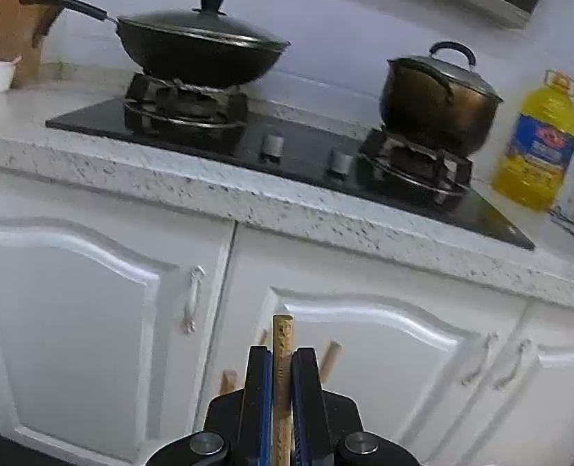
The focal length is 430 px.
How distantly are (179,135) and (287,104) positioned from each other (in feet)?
1.53

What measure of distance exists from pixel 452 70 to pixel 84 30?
88.3 centimetres

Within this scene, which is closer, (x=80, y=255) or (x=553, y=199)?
(x=80, y=255)

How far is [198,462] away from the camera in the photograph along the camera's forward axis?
2.97 inches

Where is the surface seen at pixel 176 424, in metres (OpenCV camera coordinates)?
(-0.192, 0.329, 0.669)

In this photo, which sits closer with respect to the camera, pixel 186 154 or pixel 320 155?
pixel 186 154

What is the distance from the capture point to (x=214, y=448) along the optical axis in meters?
0.08

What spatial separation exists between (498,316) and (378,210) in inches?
9.83

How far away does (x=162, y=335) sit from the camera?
0.59 metres

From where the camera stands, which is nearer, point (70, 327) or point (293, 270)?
point (293, 270)

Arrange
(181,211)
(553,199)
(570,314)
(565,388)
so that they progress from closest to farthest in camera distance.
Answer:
(181,211)
(570,314)
(565,388)
(553,199)

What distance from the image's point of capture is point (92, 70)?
3.127ft

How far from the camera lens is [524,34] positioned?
0.91 metres

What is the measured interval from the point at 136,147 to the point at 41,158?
126 millimetres

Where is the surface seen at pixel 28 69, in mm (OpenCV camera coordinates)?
(-558, -367, 761)

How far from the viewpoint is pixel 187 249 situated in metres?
0.53

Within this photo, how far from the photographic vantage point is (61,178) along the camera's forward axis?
0.47 meters

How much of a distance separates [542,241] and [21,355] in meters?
0.95

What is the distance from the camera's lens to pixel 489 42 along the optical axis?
0.93m

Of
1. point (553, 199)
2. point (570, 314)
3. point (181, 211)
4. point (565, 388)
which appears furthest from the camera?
point (553, 199)

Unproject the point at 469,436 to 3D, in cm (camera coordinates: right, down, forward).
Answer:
(34.5, 37.5, 68.2)

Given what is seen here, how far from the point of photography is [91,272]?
55.0 cm

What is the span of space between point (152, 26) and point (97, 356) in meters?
0.53
